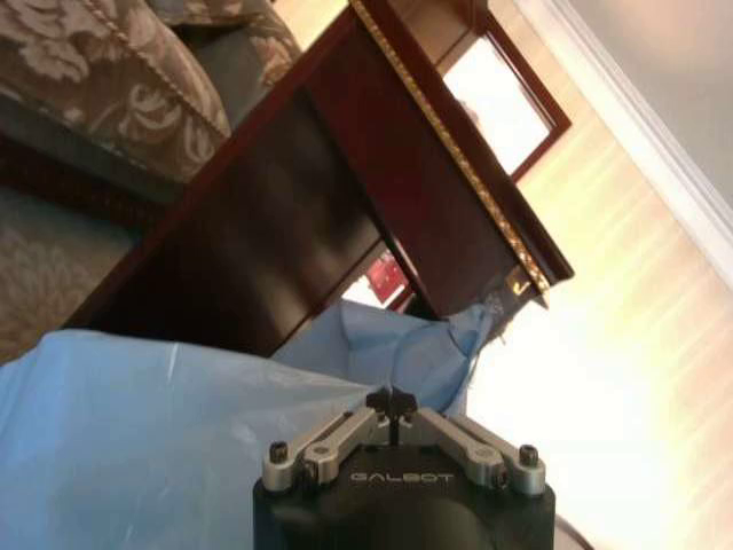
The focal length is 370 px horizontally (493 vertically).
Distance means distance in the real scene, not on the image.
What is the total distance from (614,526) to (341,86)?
2.667 metres

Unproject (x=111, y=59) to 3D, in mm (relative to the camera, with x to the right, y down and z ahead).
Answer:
(-483, -308, 685)

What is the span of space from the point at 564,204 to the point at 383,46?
2.364 m

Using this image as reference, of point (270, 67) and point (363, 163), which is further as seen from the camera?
point (270, 67)

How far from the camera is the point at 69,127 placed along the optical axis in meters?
0.694

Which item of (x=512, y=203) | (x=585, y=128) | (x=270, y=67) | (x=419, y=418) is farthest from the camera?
(x=585, y=128)

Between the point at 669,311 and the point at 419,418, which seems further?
the point at 669,311

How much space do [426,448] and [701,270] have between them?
9.807ft

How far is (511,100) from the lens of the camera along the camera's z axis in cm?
277.2

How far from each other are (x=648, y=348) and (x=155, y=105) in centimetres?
276.8

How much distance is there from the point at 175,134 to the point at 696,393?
291.6 centimetres

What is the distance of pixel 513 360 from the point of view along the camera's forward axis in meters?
2.475

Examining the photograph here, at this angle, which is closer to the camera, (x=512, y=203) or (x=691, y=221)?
(x=512, y=203)

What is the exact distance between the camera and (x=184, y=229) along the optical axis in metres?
0.611

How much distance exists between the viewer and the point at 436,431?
6.11 inches

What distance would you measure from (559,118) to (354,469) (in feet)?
9.849

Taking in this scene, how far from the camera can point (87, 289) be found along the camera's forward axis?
0.936 m

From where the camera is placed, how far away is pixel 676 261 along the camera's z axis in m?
2.360

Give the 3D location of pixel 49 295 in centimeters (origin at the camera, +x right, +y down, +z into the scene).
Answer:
(-71.5, 2.4, 82.0)

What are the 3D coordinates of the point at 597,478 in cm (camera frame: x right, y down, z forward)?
(141.6, 93.2, 232.2)

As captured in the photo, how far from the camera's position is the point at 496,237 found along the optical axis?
537mm

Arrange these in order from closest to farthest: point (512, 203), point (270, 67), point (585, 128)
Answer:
1. point (512, 203)
2. point (270, 67)
3. point (585, 128)

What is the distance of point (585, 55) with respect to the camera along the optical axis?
8.555 ft
